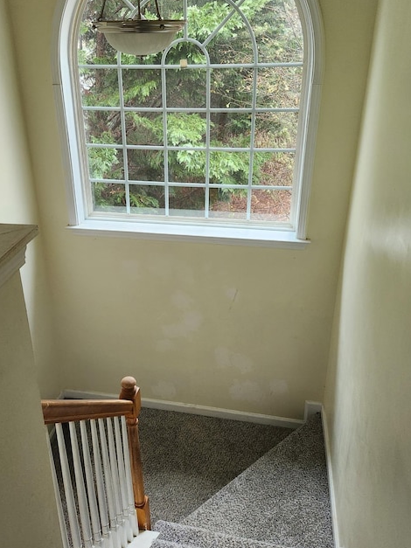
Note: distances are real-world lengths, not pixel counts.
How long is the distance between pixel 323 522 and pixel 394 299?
5.52 feet

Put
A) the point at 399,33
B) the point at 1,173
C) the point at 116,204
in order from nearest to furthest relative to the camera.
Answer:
the point at 399,33
the point at 1,173
the point at 116,204

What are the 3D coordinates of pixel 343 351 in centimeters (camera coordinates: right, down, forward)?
(76, 43, 281)

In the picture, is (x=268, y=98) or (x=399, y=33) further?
(x=268, y=98)

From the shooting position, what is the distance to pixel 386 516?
167 centimetres

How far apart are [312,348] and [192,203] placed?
1294 millimetres

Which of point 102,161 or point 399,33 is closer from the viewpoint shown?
point 399,33

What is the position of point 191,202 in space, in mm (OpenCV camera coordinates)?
(-98, -486, 3301)

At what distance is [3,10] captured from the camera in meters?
2.70

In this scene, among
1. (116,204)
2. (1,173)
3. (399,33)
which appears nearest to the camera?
(399,33)

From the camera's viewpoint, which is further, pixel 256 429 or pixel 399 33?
pixel 256 429

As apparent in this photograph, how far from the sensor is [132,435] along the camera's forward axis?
223cm

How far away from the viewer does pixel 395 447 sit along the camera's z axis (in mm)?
1597

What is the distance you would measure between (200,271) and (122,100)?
4.03 ft

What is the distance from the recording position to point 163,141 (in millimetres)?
3146

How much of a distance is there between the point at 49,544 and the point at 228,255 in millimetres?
2143

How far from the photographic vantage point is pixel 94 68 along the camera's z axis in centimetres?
301

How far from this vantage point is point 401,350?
5.27 feet

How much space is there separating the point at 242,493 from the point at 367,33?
8.79ft

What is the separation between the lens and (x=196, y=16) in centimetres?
281

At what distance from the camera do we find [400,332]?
163cm

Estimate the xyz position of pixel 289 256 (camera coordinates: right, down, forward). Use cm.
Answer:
(54, -12, 318)

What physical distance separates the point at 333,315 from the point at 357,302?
2.80ft
